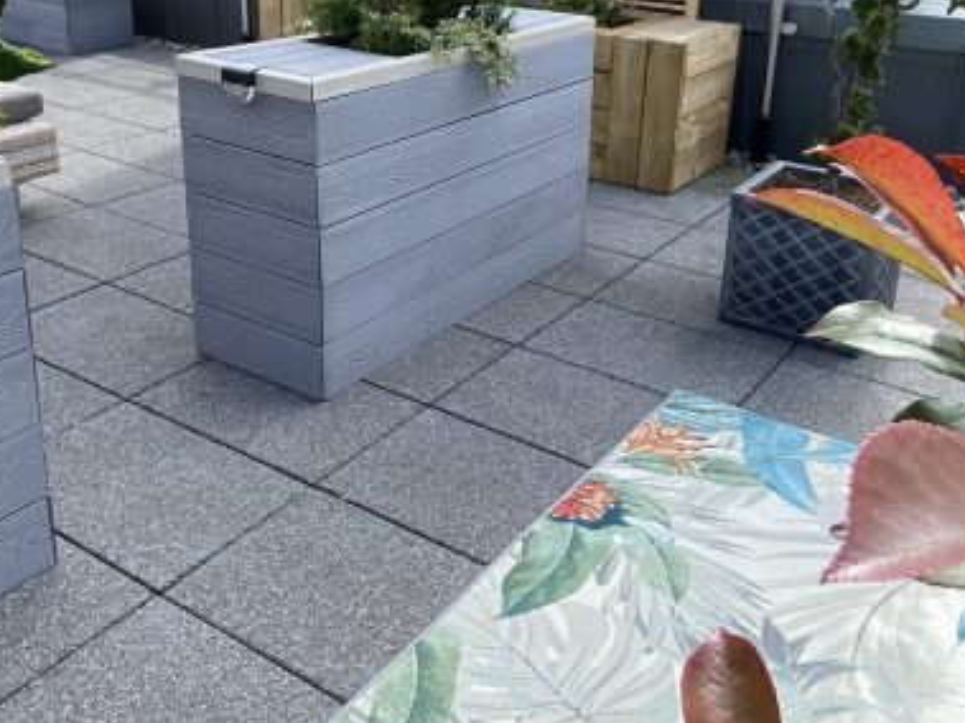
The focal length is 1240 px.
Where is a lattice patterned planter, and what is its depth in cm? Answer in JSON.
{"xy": [793, 263], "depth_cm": 345.3}
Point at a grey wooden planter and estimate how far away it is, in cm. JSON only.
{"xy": [373, 194], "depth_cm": 315.3}
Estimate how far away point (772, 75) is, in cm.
487.3
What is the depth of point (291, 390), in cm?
318.7
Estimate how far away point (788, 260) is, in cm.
346.0
